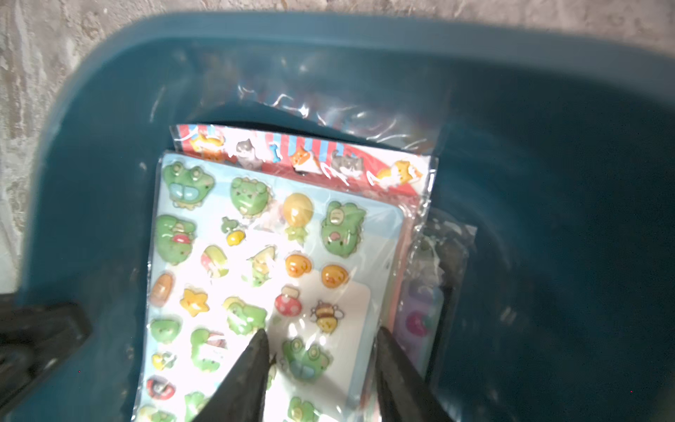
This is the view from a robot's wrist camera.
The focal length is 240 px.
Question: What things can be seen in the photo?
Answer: Sticker sheets, clear plastic wrapping, a teal bin, dark gripper fingers, a grey mottled surface

Question: Measure the spot at (320, 46) to the pale blue frog sticker sheet at (256, 256), straight line.
Answer: 0.069 meters

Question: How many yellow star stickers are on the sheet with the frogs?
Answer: One

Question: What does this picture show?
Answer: A dark teal bin holds several sheets of puffy stickers in clear wrapping, with a frog-themed sheet on top and dark gripper fingers reaching in.

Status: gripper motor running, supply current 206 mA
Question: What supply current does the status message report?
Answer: The reported supply current is 206 mA.

Question: Let me know the depth of the spot at (64, 204).
Answer: 0.070 meters

Question: If I'm looking through this camera, how far away is the pale blue frog sticker sheet at (256, 256)?
Answer: 0.092 meters

Question: I want to know how far the red-and-blue striped sticker sheet at (310, 153) is from the spot at (433, 309).
Answer: 0.074 meters

